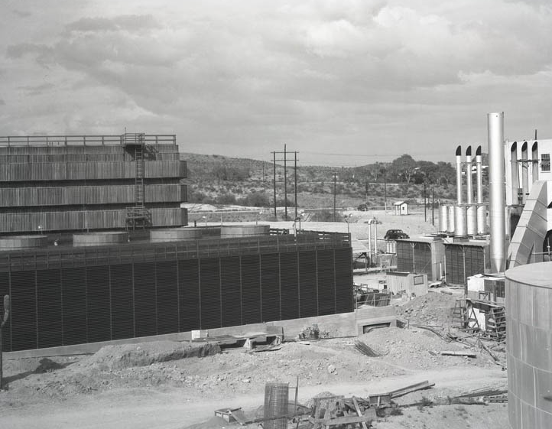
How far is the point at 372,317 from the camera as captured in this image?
131ft

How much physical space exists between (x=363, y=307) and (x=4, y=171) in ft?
107

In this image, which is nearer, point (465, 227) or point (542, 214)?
point (542, 214)

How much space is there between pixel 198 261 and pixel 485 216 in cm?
2752

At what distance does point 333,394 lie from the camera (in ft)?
88.7

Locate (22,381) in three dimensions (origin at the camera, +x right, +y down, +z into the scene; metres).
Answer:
(-10.56, 6.98, 28.48)

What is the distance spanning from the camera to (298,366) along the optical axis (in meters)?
30.1

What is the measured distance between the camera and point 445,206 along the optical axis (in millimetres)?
57919

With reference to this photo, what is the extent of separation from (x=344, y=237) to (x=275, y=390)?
18263 mm

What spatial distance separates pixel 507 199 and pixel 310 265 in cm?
1814

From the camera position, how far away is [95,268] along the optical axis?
33883 mm

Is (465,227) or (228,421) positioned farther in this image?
(465,227)

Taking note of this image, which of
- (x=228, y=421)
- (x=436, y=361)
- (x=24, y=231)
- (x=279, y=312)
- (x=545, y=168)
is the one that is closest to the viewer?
(x=228, y=421)

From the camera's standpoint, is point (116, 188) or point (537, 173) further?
point (116, 188)

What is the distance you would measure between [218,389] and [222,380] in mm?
936

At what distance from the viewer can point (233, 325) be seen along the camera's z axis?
37.2 meters

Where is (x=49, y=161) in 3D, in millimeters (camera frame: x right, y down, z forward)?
(-19208, -4484, 57416)

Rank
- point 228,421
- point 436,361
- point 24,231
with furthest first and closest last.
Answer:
point 24,231 > point 436,361 > point 228,421

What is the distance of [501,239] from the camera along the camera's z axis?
1703 inches

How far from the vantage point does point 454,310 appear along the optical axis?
40697mm

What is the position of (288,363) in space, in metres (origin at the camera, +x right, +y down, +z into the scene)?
(0.58, 6.76, 30.39)

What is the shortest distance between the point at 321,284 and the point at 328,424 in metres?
17.3

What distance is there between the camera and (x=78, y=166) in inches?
2303
